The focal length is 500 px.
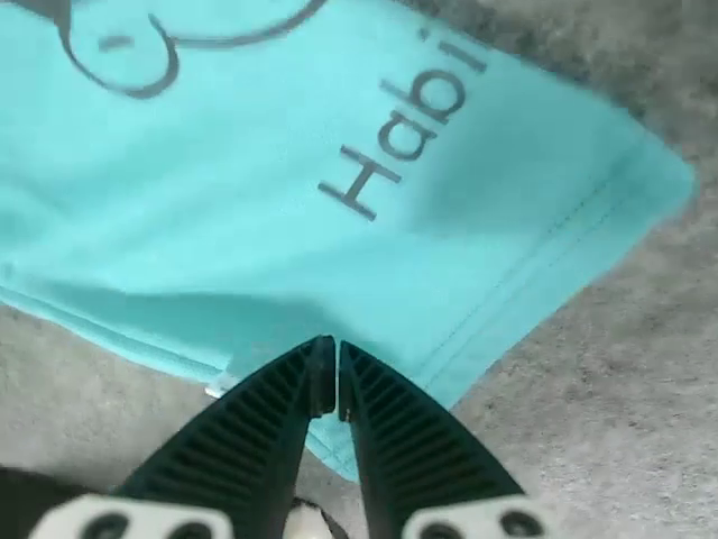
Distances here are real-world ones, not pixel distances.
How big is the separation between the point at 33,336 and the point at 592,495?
0.833 feet

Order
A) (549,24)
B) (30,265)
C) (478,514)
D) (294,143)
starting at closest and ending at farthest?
(478,514) < (549,24) < (294,143) < (30,265)

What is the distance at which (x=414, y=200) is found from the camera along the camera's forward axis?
0.14 metres

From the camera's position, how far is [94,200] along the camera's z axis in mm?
162

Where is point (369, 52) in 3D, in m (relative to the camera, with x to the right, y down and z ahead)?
(0.000, -0.055, 0.129)

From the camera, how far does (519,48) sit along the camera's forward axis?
0.13 meters

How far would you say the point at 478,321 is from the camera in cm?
16.7

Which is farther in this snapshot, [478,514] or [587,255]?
[587,255]

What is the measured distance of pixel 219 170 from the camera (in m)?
0.15

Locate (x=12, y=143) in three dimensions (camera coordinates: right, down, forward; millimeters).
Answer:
(-108, -38, 153)

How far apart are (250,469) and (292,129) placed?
3.63 inches

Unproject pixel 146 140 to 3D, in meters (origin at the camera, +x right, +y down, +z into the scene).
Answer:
(-0.066, -0.038, 0.149)

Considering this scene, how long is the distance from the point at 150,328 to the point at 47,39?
96mm

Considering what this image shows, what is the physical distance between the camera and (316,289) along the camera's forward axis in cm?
16.5

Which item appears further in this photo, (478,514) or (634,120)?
(634,120)

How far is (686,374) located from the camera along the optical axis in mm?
184

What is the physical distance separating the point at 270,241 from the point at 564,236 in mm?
88

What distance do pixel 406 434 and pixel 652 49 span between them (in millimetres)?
108

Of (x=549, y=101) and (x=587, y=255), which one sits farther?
(x=587, y=255)

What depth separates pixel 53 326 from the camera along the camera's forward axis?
0.657 feet

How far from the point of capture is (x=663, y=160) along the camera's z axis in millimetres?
137

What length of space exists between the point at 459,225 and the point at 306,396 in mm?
66

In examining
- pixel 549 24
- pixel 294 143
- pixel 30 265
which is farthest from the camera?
pixel 30 265
